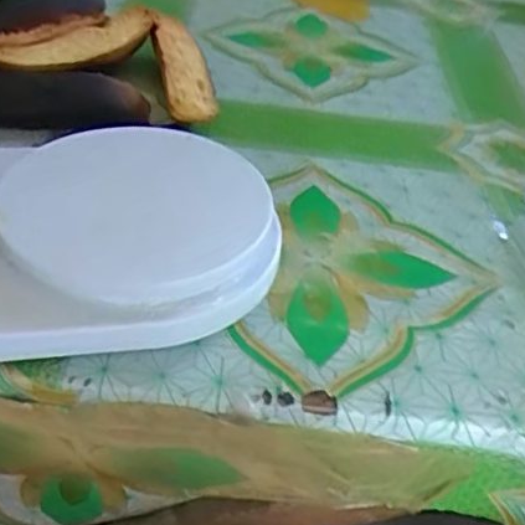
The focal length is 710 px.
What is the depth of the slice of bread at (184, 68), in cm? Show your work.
Edge pixels: (165, 14), (192, 124)
Real size ≈ 8.4 cm
Size in pixels = √((192 − 165)² + (124 − 14)²) = 113 px
Distance from the camera = focal length × real size / size in pixels = 710 × 8.4 / 113 = 52.8 cm
